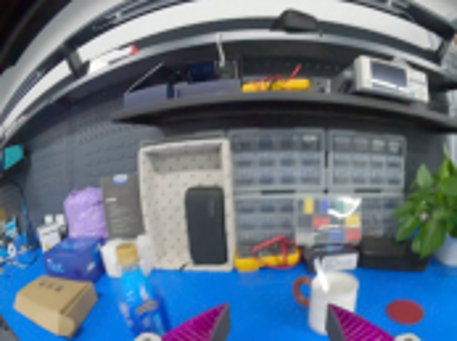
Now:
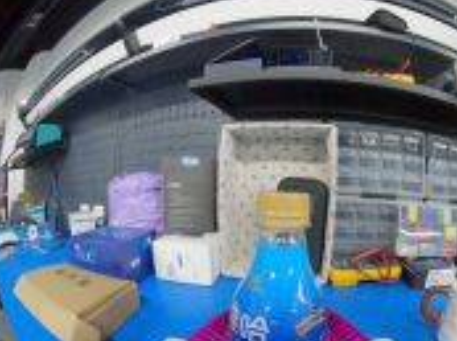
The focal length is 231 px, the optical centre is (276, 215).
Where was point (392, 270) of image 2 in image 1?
[289, 257]
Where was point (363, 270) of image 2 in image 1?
[262, 258]
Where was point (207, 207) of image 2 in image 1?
[138, 214]
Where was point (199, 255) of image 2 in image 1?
hidden
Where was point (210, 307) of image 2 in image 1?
hidden
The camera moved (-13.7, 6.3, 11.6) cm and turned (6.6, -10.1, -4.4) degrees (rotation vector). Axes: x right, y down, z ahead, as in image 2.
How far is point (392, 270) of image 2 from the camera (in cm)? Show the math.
Same point in image 1: (289, 257)
Lens distortion: too large to triangulate
Estimated depth ≈ 47.8 cm
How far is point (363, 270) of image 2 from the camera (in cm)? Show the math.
Same point in image 1: (262, 258)
Lens distortion: too large to triangulate
Estimated depth ≈ 47.7 cm
